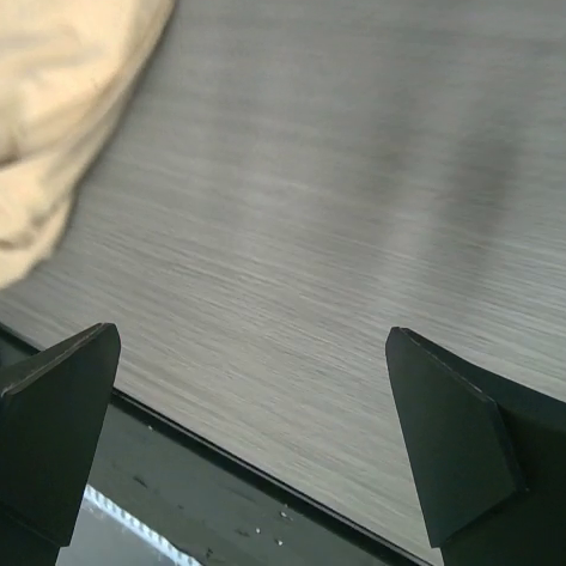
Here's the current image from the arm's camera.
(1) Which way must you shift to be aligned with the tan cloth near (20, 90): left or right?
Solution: Left, no doubt.
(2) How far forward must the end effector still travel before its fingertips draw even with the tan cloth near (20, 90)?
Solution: About 8.6in.
